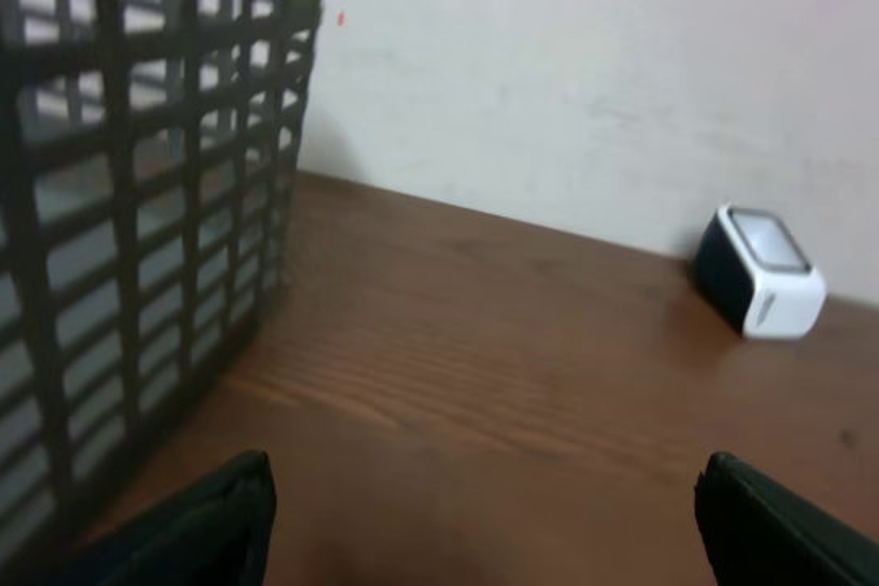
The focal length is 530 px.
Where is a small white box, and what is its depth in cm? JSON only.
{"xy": [756, 275], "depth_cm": 47.8}
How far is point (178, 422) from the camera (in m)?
0.283
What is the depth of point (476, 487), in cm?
29.5
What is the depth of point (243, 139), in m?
0.230
